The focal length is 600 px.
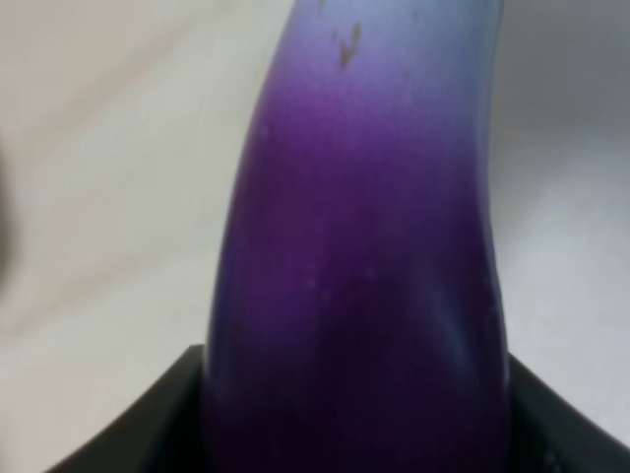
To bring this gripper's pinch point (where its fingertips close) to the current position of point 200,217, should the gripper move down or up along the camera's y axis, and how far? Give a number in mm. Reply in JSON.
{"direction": "up", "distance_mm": 40}

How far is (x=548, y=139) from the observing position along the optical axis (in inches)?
9.59

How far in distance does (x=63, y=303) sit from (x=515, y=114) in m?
0.205

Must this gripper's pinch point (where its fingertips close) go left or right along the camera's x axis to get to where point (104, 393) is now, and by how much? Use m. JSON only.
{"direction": "left", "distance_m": 0.095}

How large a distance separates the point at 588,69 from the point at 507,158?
4.7 centimetres

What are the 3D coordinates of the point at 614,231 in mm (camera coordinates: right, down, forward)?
(118, -4, 242)

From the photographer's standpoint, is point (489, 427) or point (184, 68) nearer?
point (489, 427)

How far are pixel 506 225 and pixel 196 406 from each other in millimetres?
180

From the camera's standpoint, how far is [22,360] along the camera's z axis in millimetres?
260

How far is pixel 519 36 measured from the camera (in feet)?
0.798

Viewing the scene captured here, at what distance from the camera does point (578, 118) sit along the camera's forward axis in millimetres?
243

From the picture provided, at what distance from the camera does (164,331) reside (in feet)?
0.842

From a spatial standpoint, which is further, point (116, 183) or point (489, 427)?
point (116, 183)

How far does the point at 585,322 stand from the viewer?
9.55 inches

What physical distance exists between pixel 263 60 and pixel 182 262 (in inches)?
3.66

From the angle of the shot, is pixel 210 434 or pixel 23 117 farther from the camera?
pixel 23 117

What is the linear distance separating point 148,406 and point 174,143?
180mm

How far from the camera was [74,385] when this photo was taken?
256 mm

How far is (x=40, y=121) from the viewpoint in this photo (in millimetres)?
260

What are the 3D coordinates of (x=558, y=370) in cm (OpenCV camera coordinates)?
(9.6, 5.2, 24.4)

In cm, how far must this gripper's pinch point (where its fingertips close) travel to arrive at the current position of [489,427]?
3.7

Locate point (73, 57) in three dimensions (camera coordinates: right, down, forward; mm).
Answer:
(-106, -78, 259)

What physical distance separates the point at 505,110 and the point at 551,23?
39 millimetres

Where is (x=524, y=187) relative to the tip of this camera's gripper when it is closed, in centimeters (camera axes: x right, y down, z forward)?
(7.9, -5.1, 12.1)

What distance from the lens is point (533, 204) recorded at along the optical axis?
24.4 cm
